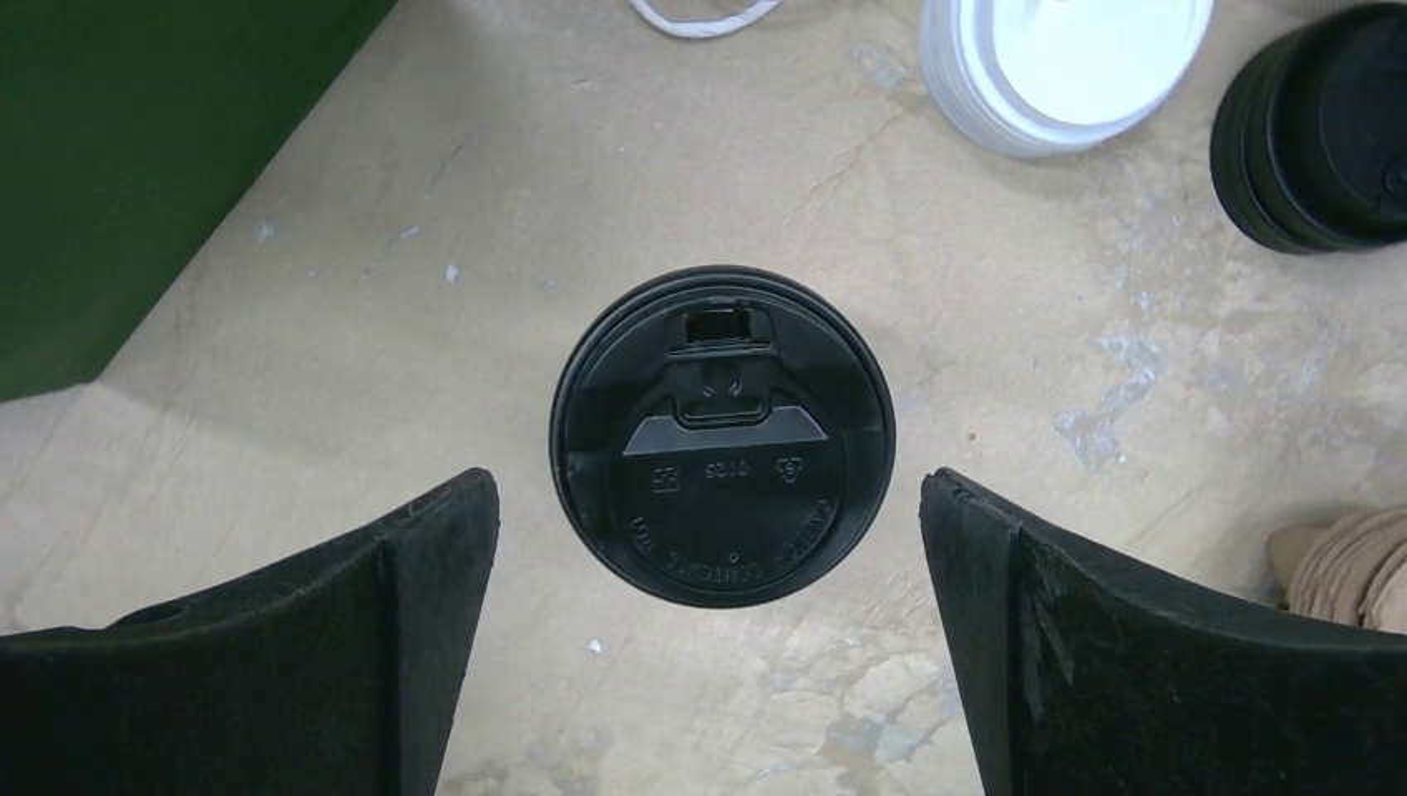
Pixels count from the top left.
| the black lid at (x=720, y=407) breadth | 85 millimetres. |
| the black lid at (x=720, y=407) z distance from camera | 174 millimetres. |
